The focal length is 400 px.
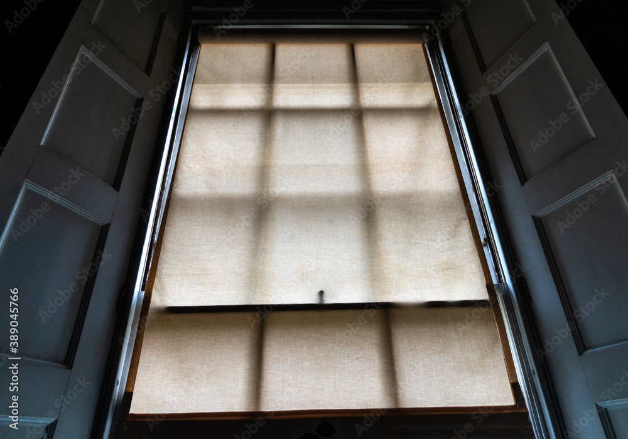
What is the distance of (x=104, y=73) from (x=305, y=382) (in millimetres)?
1492

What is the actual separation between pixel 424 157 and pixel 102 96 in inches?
58.0

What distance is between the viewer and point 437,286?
1666 millimetres

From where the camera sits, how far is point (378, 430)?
1.41m

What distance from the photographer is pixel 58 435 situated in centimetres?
123

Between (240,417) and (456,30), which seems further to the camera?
(456,30)

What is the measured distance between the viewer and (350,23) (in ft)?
8.02

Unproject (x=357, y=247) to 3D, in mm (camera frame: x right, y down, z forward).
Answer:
(192, 123, 1767)

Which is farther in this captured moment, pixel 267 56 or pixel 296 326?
pixel 267 56

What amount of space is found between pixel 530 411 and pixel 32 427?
5.36 feet

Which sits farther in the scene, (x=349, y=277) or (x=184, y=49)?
(x=184, y=49)

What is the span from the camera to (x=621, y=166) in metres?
1.29

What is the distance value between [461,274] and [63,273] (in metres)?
1.52

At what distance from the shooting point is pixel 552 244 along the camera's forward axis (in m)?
1.49

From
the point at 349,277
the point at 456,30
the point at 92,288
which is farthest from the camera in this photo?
the point at 456,30

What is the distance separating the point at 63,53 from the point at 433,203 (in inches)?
63.8

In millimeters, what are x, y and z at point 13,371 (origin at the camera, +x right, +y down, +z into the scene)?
(-858, 434, 1130)

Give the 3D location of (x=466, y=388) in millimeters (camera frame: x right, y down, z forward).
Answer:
(571, 631, 1478)

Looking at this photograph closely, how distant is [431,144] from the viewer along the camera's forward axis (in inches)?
79.3

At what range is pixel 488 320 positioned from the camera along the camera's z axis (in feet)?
5.24

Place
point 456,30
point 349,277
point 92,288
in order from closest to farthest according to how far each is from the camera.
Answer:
point 92,288 < point 349,277 < point 456,30

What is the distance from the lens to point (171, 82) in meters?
2.09

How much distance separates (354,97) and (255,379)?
1.53m
